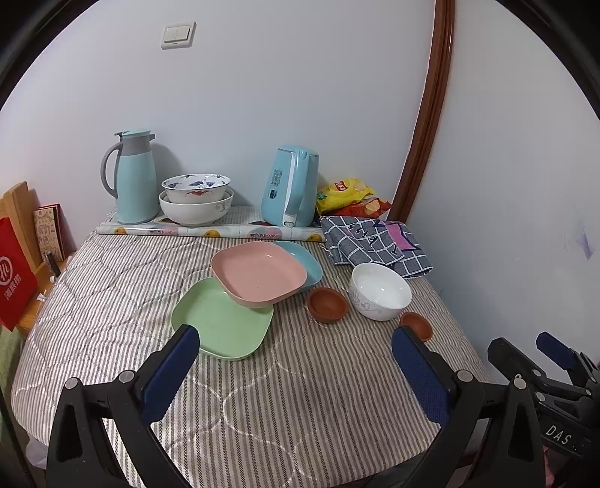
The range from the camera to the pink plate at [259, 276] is 39.1 cm.
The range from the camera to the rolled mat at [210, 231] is 50.1 cm.
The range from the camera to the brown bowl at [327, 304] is 40.1 cm.
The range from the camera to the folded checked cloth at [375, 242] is 55.5 cm.
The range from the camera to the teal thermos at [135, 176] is 43.5 cm.
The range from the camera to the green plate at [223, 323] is 33.6 cm.
